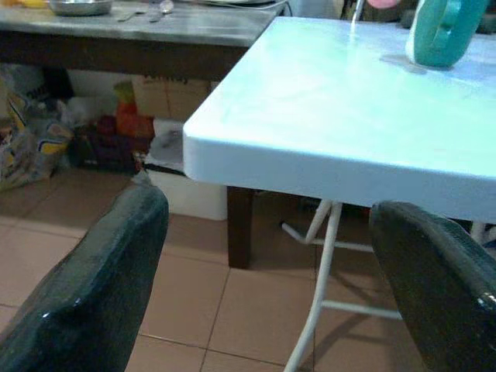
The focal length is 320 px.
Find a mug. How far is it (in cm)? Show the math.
Location: (441, 31)
Opposite edges: (413, 21), (471, 37)
Size in pixels = √((471 - 413)² + (37 - 21)²) = 60 px
Physical size ≈ 7.9 cm
Depth = focal length · physical size / size in pixels = 320 · 7.9 / 60 = 42.1 cm
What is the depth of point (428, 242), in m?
0.074
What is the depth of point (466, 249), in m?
0.069
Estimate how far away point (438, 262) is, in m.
0.070
